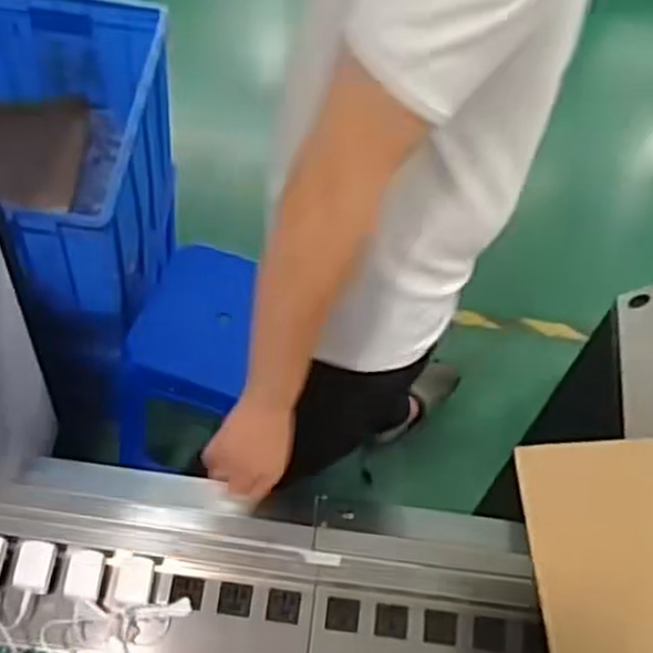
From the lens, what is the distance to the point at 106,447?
5.249ft

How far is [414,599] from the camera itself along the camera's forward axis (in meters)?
0.974

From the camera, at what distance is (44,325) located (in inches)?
55.42

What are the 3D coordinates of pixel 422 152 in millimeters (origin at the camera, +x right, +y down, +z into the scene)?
(84, -149, 810)

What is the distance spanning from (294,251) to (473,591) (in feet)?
1.548

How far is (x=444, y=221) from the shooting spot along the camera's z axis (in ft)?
3.065

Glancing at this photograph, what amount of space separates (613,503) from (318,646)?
37.2 centimetres

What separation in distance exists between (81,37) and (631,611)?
55.80 inches

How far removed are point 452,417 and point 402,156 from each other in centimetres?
110.1

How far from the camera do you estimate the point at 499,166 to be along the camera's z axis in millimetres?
932

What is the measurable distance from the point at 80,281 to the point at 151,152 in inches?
12.96

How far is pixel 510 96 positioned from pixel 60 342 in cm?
90.6

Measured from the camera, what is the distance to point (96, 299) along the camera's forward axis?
1459mm

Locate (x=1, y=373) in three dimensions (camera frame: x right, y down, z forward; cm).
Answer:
(-51.0, 7.5, 128.4)

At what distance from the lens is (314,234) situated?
2.683 ft

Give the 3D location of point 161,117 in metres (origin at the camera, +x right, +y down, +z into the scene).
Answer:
(-0.315, -0.375, 1.652)

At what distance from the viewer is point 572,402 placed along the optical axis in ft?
3.948

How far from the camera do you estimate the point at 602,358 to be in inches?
45.69
